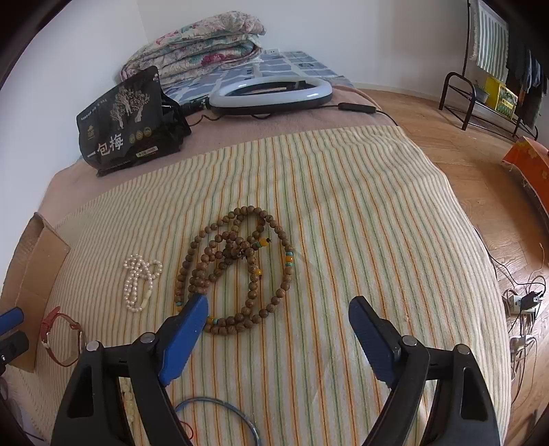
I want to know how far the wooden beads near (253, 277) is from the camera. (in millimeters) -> 152
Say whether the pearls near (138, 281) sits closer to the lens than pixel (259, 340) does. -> no
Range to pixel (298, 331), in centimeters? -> 13.5
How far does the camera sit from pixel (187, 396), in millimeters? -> 114
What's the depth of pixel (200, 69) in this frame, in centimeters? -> 72.7
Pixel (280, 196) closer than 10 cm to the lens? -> no
